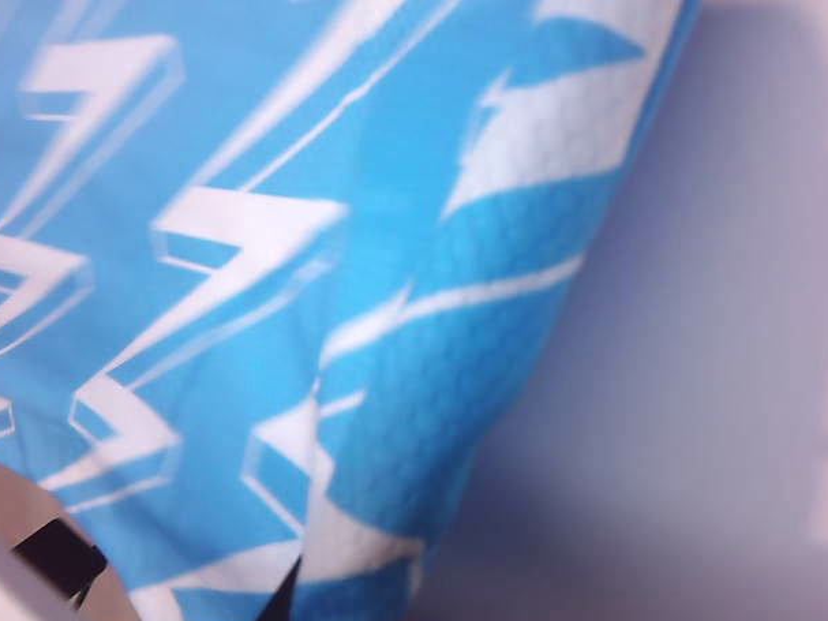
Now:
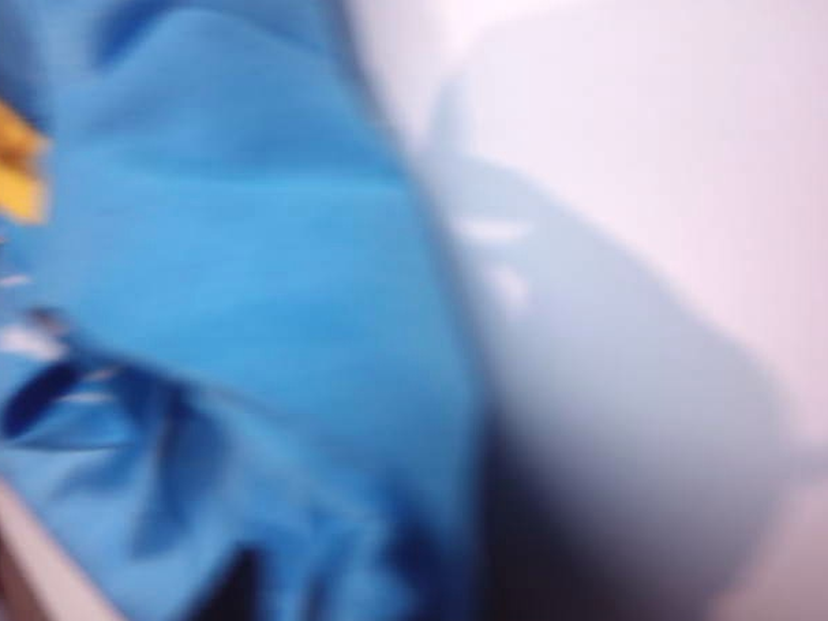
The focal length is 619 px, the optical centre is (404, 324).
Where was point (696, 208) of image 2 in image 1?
out of view
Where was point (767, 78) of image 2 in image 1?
out of view
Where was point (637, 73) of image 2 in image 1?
out of view
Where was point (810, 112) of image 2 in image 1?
out of view
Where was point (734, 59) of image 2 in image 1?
out of view
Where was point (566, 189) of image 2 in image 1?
out of view
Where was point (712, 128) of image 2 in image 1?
out of view
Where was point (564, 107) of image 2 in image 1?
out of view
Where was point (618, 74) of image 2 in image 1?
out of view
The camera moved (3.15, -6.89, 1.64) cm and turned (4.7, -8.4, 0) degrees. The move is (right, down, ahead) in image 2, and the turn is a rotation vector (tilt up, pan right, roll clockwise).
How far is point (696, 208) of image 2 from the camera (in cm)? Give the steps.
Match in image 1: out of view, so can't triangulate
Depth ≈ 7.5 cm
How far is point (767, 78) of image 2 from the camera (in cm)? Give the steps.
Match in image 1: out of view, so can't triangulate
Depth ≈ 6.9 cm
